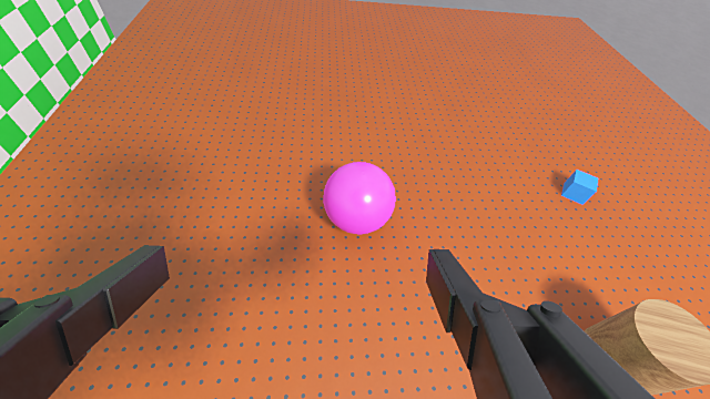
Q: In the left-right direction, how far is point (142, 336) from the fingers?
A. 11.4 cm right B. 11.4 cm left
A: B
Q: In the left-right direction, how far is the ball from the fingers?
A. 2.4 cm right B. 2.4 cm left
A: A
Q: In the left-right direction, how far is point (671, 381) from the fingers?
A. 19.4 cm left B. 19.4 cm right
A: B
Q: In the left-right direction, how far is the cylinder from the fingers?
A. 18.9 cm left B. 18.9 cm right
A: B
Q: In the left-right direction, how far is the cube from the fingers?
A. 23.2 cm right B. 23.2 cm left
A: A
